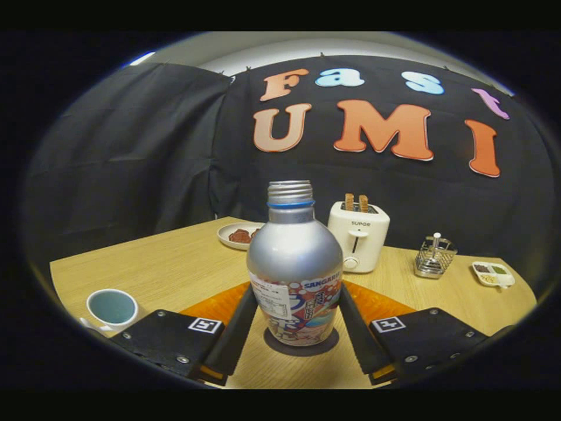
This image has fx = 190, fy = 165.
the plate at x=231, y=244 range from camera ... 48.1 cm.
the toaster at x=359, y=236 depth (from camera) ... 33.2 cm.
sensor-to-surface at x=239, y=92 distance ... 79.5 cm.
